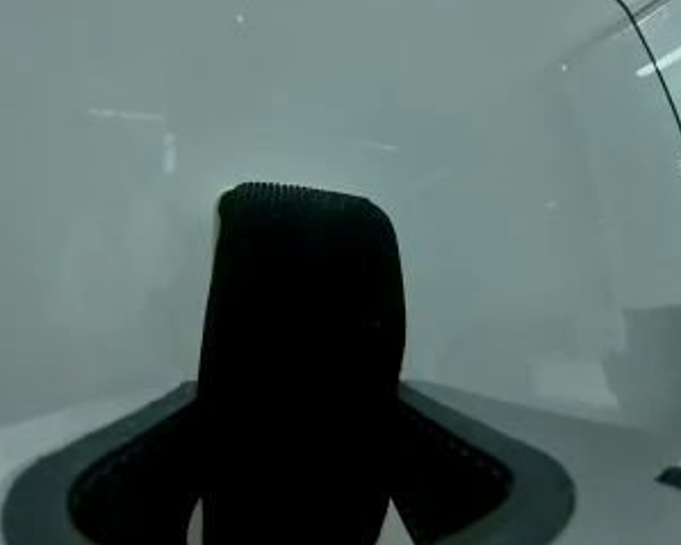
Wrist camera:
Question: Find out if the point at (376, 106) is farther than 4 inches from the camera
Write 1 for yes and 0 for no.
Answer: 1

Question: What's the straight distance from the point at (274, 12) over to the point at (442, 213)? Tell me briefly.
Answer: Best guess: 4.8 inches.

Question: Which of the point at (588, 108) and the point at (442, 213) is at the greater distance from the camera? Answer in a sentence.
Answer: The point at (588, 108) is further.

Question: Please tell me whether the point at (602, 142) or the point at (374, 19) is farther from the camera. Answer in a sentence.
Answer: The point at (602, 142) is further away.

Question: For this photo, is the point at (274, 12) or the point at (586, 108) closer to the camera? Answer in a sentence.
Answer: The point at (274, 12) is the nearer one.

